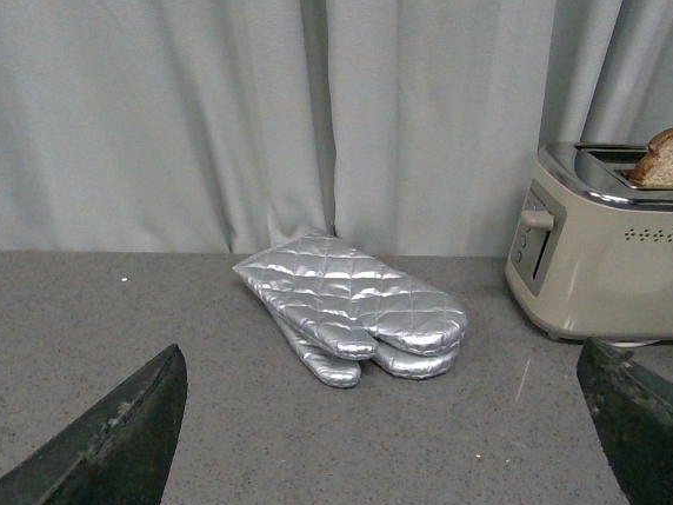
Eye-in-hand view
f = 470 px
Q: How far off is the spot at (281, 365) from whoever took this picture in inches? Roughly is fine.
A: ~19 inches.
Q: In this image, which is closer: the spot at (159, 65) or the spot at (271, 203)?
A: The spot at (159, 65).
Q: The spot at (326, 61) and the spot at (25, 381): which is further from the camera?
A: The spot at (326, 61).
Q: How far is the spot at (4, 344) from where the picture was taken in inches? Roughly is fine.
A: ~20 inches.
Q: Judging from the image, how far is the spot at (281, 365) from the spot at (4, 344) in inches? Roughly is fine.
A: ~12 inches.
